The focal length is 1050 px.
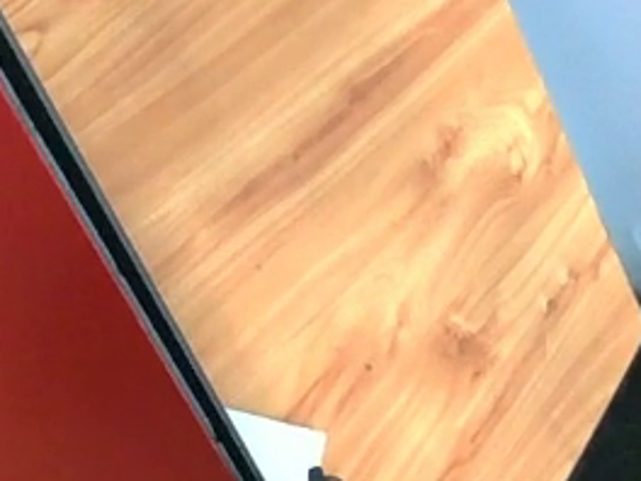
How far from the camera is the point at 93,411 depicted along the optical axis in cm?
14.3

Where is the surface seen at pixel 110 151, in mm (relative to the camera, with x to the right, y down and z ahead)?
(-84, -35, 418)

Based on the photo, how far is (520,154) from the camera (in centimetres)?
62.7

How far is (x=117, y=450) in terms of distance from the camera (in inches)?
5.71

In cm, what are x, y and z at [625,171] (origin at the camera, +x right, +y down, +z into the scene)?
(18.8, -4.1, 72.6)

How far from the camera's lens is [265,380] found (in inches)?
18.26

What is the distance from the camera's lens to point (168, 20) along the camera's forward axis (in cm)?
44.9

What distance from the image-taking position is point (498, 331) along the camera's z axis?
0.593m

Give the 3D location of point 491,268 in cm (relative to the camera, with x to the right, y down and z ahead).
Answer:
(8.9, 1.7, 59.6)

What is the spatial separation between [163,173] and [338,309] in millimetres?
116

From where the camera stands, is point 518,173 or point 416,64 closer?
point 416,64

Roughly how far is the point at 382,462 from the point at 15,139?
0.408 metres

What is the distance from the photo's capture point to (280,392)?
0.468 metres

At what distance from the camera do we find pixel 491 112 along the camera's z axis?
2.012ft

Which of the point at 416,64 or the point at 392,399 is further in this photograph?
the point at 416,64

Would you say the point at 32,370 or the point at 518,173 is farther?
the point at 518,173

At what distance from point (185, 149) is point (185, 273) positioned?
5.3cm

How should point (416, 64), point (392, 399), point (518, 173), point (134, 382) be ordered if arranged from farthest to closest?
1. point (518, 173)
2. point (416, 64)
3. point (392, 399)
4. point (134, 382)

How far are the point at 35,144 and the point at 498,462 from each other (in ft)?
1.598

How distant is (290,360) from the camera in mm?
476

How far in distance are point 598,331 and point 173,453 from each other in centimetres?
55.6

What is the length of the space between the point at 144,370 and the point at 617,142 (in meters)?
0.618

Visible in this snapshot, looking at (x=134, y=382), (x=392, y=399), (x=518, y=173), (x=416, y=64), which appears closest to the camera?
(x=134, y=382)
